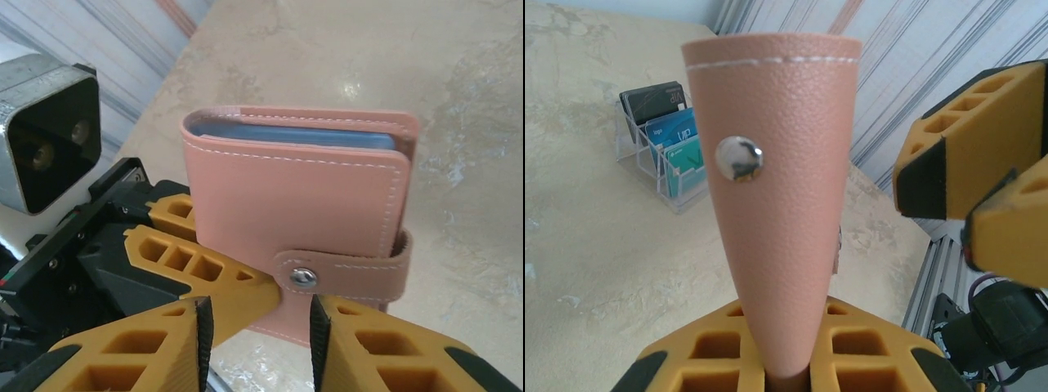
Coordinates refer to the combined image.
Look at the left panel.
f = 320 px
the blue credit cards at (286, 136) distance along gripper axis = 3.4 cm
the blue credit cards at (286, 136) lateral displacement from the gripper axis = 0.8 cm right
required gripper move to reach the card holder at (294, 212) = 1.0 cm right / 2.1 cm up / 2.0 cm forward
Wrist-cam up/down from the tool axis toward the blue credit cards at (286, 136) = up
